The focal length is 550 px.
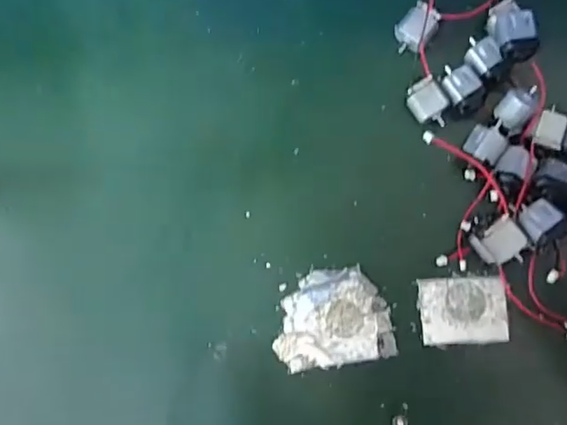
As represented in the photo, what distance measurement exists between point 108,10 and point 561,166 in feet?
0.922

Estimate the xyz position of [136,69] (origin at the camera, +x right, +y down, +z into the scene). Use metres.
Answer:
(-0.091, -0.088, 0.350)

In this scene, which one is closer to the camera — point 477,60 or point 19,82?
point 477,60

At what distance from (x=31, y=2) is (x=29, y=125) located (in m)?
0.077

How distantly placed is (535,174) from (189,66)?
0.209 meters

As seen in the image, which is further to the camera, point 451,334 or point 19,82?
point 19,82

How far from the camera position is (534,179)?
288mm

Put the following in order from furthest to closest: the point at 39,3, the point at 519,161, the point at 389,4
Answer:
the point at 39,3 → the point at 389,4 → the point at 519,161

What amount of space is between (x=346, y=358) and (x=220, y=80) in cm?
18.1

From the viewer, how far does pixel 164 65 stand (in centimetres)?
34.7

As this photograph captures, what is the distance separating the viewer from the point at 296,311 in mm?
315

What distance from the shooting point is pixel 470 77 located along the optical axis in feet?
0.989

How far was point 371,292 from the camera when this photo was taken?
308 millimetres

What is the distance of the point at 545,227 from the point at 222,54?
0.208 m

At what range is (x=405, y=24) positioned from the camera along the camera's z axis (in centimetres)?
31.1

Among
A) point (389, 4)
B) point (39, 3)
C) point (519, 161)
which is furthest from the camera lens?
point (39, 3)

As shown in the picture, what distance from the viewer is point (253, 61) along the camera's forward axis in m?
0.336

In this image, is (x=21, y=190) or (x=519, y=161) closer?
(x=519, y=161)

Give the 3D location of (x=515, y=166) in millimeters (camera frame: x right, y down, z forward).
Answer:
(122, -24, 289)

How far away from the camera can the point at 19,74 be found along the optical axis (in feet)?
1.185

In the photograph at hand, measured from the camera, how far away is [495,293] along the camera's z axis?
0.299 metres

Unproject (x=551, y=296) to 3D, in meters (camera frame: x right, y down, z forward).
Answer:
(0.150, 0.047, 0.302)

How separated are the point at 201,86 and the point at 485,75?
16.5 cm
